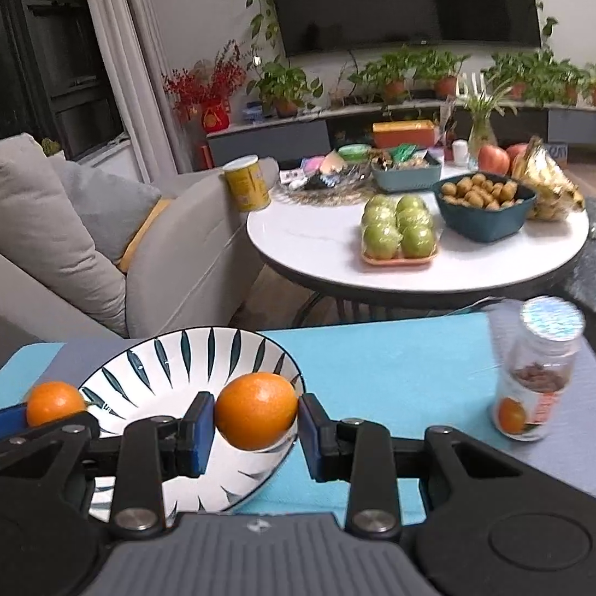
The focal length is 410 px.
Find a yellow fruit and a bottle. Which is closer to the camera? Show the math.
Yellow fruit: at (255, 408), depth ≈ 12.9 cm
Bottle: at (537, 366), depth ≈ 18.2 cm
Compare the depths: 12.9 < 18.2
Closer to the camera: yellow fruit
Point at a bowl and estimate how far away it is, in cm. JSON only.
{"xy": [476, 223], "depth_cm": 59.6}
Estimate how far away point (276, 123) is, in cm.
208.2
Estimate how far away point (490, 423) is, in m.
0.229
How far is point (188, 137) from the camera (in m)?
2.324
